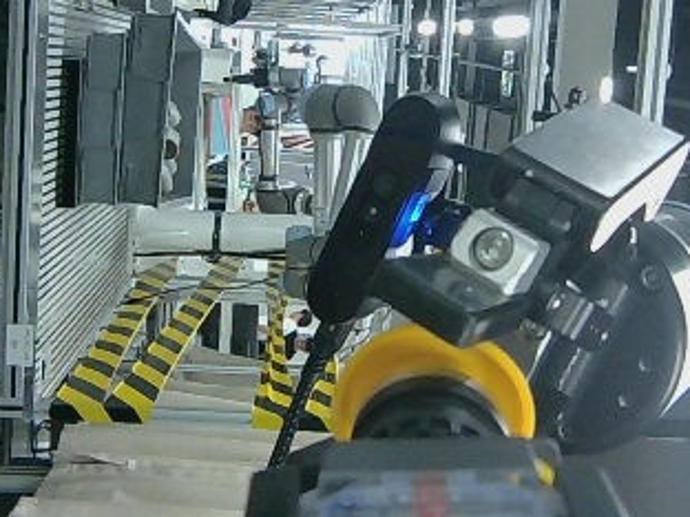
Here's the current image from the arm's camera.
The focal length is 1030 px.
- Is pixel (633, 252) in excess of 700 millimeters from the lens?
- No
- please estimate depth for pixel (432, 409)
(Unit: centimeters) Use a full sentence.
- Pixel (432, 409) lies at roughly 19.2 centimeters from the camera.
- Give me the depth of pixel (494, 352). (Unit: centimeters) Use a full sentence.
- In camera coordinates, pixel (494, 352) has a depth of 21.8 centimeters.
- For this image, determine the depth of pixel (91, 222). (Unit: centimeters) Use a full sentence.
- From where the picture was taken, pixel (91, 222) is about 251.8 centimeters away.
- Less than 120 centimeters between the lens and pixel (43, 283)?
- No
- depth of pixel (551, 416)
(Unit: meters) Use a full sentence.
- The z-distance from the camera to pixel (551, 416) is 0.287 meters.
